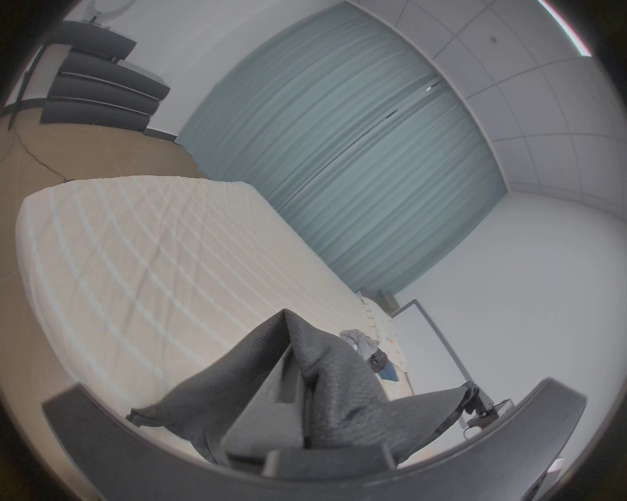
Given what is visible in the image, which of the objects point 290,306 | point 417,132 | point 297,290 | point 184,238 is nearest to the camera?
point 184,238

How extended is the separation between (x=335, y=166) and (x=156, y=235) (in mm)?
1521

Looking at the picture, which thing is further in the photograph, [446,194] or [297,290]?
[446,194]

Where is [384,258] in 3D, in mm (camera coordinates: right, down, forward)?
(796, 97, 1794)

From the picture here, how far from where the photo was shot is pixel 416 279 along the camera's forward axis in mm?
1869

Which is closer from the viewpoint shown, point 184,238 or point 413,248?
point 184,238

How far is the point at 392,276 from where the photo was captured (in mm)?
1910

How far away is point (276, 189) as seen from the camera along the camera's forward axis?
63.29 inches

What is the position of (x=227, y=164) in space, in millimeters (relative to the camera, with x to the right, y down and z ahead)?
(-900, -907, 1551)

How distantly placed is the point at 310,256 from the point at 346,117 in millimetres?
1362

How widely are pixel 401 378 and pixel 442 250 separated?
151.5 cm

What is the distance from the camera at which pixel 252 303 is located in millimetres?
516

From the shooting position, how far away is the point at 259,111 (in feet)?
4.481

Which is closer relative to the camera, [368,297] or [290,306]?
[290,306]

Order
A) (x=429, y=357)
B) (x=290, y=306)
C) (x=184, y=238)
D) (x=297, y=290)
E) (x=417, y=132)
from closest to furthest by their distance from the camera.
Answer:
1. (x=184, y=238)
2. (x=290, y=306)
3. (x=297, y=290)
4. (x=429, y=357)
5. (x=417, y=132)

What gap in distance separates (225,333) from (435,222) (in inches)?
82.35

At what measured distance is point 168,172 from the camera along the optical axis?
3.586 ft

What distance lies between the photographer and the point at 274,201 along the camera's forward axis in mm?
1644

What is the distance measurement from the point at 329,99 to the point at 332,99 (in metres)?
0.035

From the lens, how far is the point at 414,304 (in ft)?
5.205

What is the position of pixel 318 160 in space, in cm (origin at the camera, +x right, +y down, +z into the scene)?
(5.5, -85.6, 150.2)

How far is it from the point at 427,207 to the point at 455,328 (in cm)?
122.4

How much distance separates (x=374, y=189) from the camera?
155.6 cm
